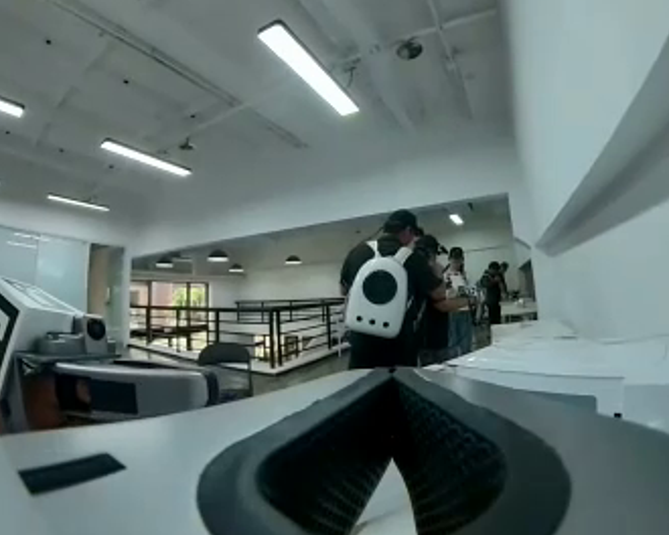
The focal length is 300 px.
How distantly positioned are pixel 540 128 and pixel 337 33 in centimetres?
189.3

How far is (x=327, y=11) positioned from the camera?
192.9cm

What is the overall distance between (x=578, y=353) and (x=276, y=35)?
2.309m

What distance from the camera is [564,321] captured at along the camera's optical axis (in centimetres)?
222.4

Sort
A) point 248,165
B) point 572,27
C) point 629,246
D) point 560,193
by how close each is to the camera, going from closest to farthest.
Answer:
point 572,27 < point 629,246 < point 560,193 < point 248,165

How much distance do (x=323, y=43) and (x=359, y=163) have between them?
171.9 centimetres

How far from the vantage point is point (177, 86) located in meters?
3.119

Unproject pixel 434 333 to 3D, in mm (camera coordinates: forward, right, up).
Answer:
(1954, 649, -450)

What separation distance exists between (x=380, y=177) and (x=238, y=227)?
2376 millimetres

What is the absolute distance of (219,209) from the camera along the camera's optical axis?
4.974 metres

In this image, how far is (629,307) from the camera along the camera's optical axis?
863mm

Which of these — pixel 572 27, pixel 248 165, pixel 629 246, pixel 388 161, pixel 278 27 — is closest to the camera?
pixel 572 27

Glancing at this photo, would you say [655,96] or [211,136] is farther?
[211,136]

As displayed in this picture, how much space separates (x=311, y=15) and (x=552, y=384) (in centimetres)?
283.1

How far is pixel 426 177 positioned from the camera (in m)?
3.448

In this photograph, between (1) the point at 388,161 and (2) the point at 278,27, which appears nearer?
(2) the point at 278,27

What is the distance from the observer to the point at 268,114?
359.2 centimetres

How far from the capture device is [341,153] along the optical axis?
13.170ft

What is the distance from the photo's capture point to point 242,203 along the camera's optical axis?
15.615ft

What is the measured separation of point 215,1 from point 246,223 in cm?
315.3

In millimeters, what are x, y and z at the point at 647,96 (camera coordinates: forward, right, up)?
(328, 577, 309)

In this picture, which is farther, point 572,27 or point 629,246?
point 629,246

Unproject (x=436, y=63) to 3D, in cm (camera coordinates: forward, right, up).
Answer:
(238.6, 91.2, 192.8)
